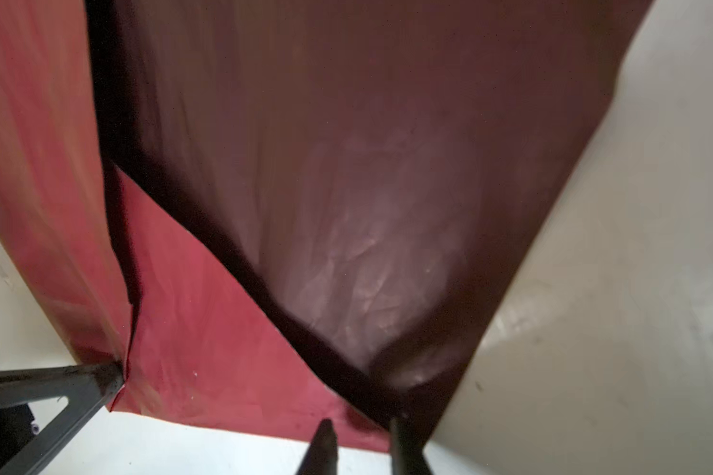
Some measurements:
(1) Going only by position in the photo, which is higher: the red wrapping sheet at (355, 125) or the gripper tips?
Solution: The red wrapping sheet at (355, 125).
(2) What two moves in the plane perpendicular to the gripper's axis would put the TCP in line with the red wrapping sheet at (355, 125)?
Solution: Left 0.1 centimetres and up 7.8 centimetres.
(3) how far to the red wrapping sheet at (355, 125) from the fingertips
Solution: 8.3 centimetres.
